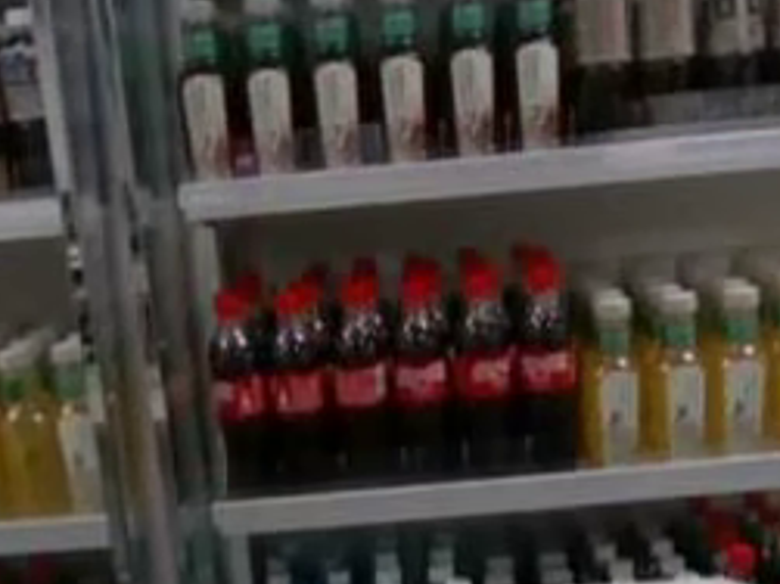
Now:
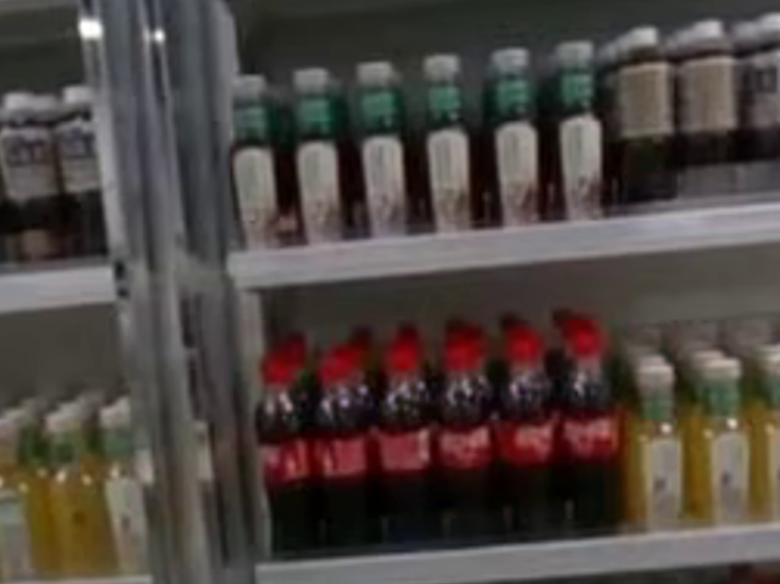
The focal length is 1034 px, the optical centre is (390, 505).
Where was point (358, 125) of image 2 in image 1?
[311, 51]
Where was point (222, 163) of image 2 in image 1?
[172, 90]
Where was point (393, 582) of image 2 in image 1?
[351, 518]
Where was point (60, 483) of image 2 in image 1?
[12, 421]
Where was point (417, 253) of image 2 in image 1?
[373, 184]
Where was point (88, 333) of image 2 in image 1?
[36, 268]
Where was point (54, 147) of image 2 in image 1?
out of view
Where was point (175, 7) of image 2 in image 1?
out of view
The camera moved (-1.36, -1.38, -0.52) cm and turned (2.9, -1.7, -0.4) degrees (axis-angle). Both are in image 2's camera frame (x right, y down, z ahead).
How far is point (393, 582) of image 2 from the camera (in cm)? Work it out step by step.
Same point in image 1: (351, 518)
Lens distortion: small
Without the rotation = (351, 518) rotated by (-2.9, 1.7, 0.4) degrees = (381, 570)
Shift in x = 381 − 393 = -12 px
Pixels from centre = 381 − 390 = -9 px
Depth = (focal length × move right − pixels from centre × move ahead) ÷ shift = (1034 × (-1.36) − (-9) × (-0.52)) ÷ (-12) = (-1406.24 − 4.68) ÷ (-12) = -1410.92 ÷ (-12) = 117.6 cm
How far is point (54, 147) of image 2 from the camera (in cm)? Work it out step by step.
Same point in image 1: out of view, so can't triangulate
Estimated depth ≈ 117.6 cm
